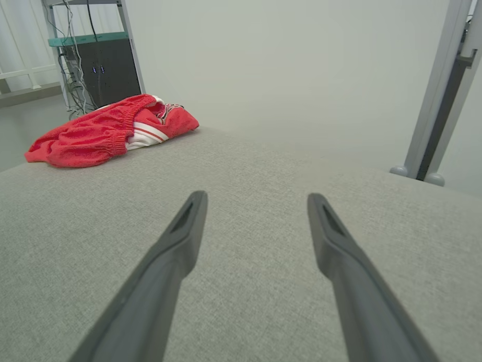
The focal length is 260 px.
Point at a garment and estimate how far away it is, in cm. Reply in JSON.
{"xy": [134, 123], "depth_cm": 42.9}
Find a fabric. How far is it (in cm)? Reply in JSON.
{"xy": [42, 234], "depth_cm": 25.7}
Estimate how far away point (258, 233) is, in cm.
24.6
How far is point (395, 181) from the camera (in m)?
0.34
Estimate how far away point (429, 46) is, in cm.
48.8
